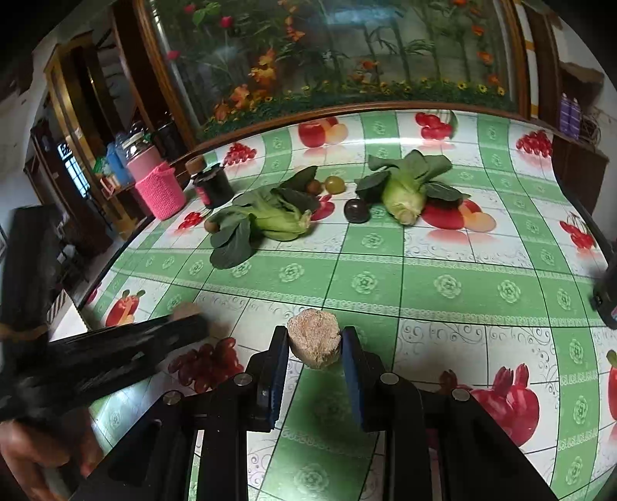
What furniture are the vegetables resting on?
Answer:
Table
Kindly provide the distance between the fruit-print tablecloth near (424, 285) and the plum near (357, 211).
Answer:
106 mm.
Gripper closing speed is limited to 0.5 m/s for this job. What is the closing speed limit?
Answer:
0.5 m/s
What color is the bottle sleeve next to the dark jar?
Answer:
Pink
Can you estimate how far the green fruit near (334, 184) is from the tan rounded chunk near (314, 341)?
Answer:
229 mm.
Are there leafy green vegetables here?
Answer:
Yes, there are two leafy green vegetables.
